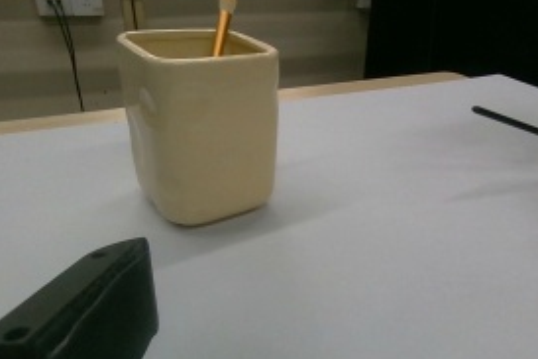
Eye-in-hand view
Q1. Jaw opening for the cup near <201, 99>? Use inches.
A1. The cup near <201, 99> measures 3.7 inches across.

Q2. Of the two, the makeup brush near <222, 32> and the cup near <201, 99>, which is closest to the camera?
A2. Of the makeup brush near <222, 32> and the cup near <201, 99>, the shallower in depth is the cup.

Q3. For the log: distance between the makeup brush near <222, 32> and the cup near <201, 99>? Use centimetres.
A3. A string stretched from the makeup brush near <222, 32> to the cup near <201, 99> would measure 8.5 centimetres.

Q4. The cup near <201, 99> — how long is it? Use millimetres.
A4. The estimated length of the cup near <201, 99> is 137 millimetres.

